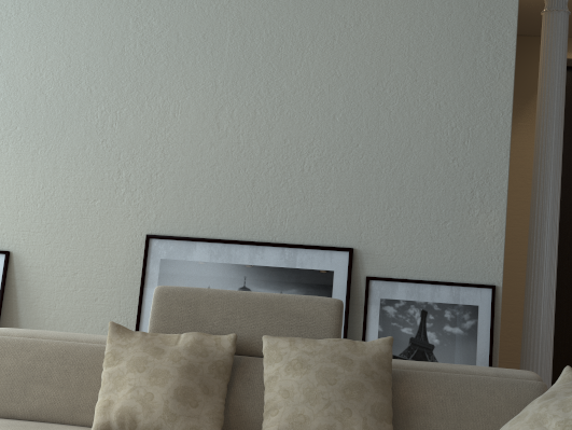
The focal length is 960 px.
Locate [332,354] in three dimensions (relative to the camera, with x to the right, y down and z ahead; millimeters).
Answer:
(175, 527, 3638)

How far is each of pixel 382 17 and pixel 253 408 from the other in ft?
8.40

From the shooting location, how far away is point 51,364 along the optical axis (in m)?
3.84

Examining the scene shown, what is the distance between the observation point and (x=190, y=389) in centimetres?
359

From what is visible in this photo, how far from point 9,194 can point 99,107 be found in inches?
29.2

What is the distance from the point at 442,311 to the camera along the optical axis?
205 inches

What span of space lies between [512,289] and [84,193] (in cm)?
406

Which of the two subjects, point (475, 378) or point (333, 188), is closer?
point (475, 378)

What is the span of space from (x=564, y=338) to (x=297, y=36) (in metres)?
4.09

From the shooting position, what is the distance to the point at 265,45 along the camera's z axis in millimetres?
5406

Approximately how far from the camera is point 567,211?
319 inches

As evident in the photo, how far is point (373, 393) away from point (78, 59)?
116 inches

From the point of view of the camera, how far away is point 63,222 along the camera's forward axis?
18.1 ft

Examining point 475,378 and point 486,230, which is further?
point 486,230

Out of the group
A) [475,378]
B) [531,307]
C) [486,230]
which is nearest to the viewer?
[475,378]

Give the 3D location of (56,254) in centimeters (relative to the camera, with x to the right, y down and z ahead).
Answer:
(-133, 23, 552)

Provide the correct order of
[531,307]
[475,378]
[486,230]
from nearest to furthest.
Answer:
[475,378]
[486,230]
[531,307]

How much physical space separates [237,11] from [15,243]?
6.11 ft

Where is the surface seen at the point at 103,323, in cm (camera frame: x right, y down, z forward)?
(-105, 62, 548)

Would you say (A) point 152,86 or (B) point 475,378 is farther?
(A) point 152,86

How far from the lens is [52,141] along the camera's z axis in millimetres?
5542

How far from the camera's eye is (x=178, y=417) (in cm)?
351

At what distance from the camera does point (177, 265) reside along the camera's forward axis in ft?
17.7
